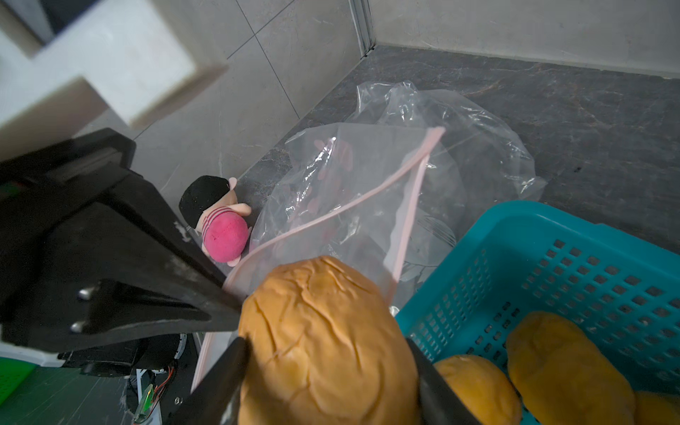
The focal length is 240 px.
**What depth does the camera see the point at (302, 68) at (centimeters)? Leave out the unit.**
62.4

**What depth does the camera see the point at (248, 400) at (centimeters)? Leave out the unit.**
6.5

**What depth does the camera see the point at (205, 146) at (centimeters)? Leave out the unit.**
57.8

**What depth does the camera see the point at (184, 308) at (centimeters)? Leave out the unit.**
11.7

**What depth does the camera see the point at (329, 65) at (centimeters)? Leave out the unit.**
66.4

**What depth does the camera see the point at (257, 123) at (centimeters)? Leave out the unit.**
62.2

